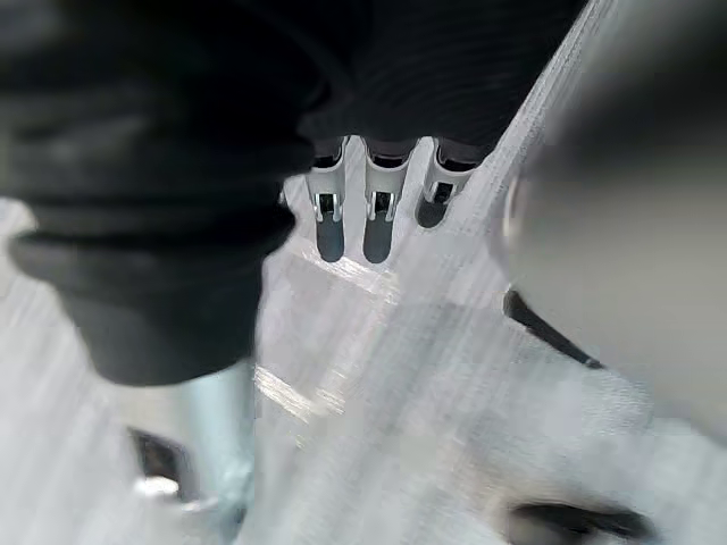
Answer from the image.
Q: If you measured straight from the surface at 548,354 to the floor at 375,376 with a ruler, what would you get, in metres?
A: About 0.267 metres.
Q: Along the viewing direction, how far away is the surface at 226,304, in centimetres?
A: About 5.5 centimetres.
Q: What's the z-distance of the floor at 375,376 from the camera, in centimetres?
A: About 58.2 centimetres.
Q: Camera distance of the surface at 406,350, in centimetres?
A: About 57.4 centimetres.
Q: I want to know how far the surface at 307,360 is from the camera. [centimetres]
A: About 63.1 centimetres.
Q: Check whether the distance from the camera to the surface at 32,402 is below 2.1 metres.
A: Yep.
